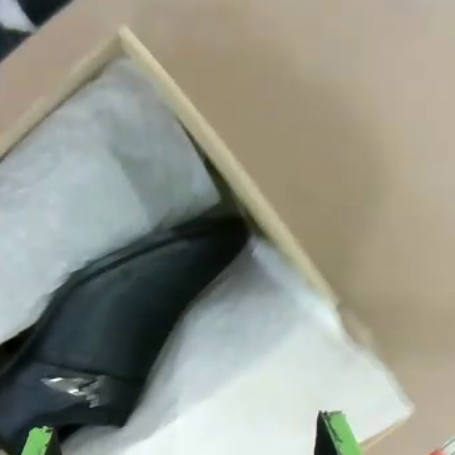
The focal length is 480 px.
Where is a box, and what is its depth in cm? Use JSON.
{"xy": [403, 113], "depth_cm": 37.1}
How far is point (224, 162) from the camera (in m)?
0.27
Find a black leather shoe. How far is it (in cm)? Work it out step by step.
Position in the image: (76, 370)
Edge pixels: (71, 278), (151, 367)
Size in the image = √((151 − 71)² + (367 − 278)²) = 120 px
Physical size ≈ 8.9 cm
Distance = focal length × physical size ÷ size in the image = 480 × 8.9 ÷ 120 = 35.6 cm
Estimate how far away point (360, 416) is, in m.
0.36
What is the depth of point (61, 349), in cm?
32.9
